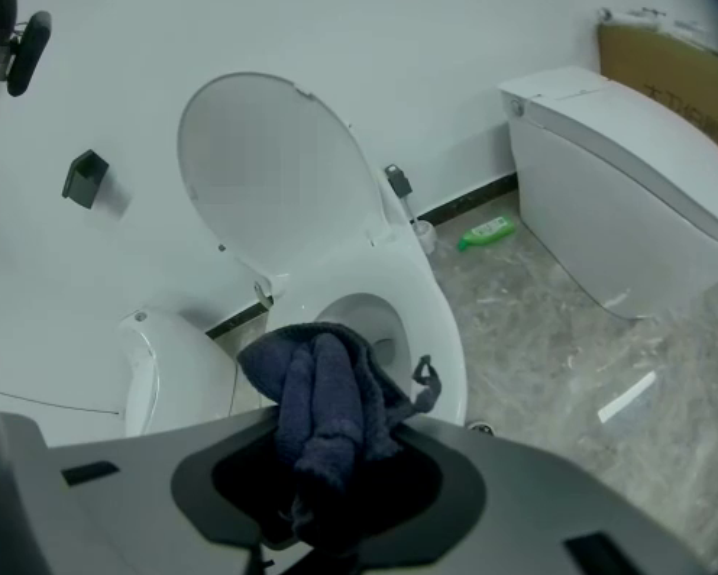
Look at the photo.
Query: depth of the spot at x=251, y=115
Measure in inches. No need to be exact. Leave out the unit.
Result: 11
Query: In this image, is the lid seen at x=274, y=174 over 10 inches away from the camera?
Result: yes
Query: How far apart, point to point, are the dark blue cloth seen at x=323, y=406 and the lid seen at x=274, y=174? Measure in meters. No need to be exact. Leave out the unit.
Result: 0.42
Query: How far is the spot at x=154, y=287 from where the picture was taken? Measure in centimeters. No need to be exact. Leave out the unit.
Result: 86
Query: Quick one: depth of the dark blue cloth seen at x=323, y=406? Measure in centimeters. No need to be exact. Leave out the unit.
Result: 8
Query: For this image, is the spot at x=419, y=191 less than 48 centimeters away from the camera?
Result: no
